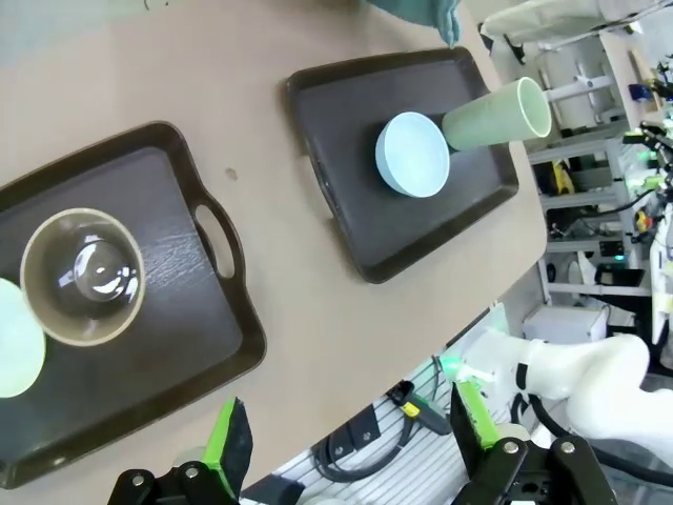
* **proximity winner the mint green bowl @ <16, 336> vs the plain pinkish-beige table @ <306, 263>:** mint green bowl
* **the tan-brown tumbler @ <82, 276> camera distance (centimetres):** 29.5
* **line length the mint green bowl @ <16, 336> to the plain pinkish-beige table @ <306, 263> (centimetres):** 33.9
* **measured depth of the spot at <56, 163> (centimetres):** 29.5
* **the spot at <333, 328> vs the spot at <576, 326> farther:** spot at <576, 326>
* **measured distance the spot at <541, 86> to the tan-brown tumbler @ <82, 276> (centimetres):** 305.8
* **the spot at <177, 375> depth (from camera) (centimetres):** 38.3
